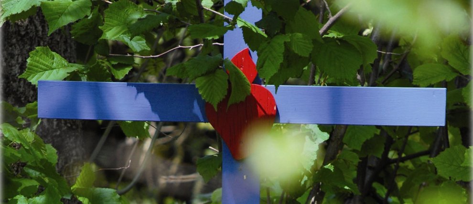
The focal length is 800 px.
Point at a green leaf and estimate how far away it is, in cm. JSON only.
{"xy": [46, 66], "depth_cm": 142.9}
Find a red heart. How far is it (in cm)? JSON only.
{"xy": [242, 111], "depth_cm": 129.1}
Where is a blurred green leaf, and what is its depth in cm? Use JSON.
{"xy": [453, 164], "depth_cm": 151.0}
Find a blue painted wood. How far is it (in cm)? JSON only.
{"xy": [284, 98], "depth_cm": 130.6}
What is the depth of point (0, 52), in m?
1.674
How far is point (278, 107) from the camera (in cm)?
131.0
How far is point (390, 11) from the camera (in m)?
0.868
